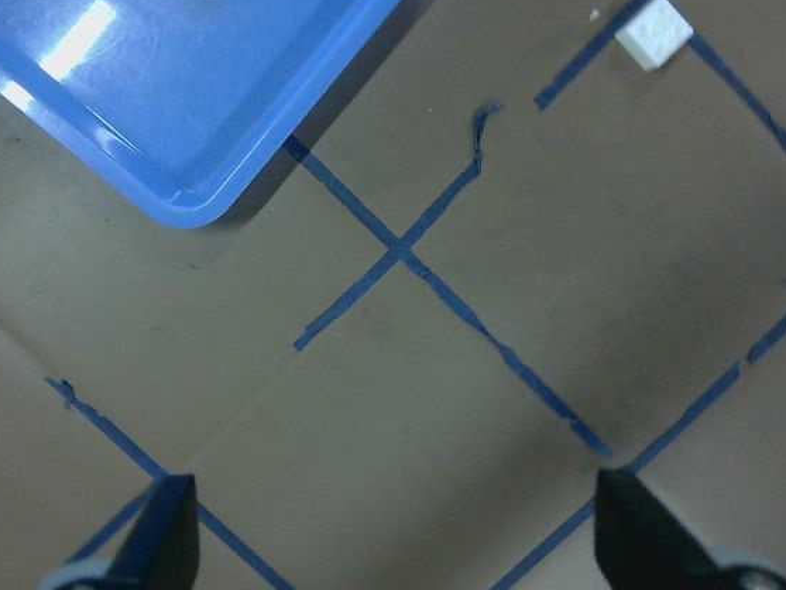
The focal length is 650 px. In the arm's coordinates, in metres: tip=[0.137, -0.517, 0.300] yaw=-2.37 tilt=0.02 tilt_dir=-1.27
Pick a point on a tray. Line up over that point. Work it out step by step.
Tray: pixel (170, 43)
Going straight down, the gripper lands at: (359, 301)
Error right in the image ≈ -0.126 m
Error up in the image ≈ 0.178 m
Image right, in the arm's axes = (cos(yaw), sin(yaw)) = (cos(-2.37), sin(-2.37)) = (-0.717, -0.697)
Image up, in the arm's axes = (-sin(yaw), cos(yaw)) = (0.697, -0.717)
Move = error right * image right + error up * image up = -0.126 * (-0.717, -0.697) + 0.178 * (0.697, -0.717) = (0.214, -0.040) m
Target = tip + move = (0.137, -0.517) + (0.214, -0.040) = (0.351, -0.557) m
Distance to move = sqrt(0.214^2 + (-0.040)^2) = 0.218 m
Lined up already (within 0.02 m)? 0.218 >= 0.02, so no
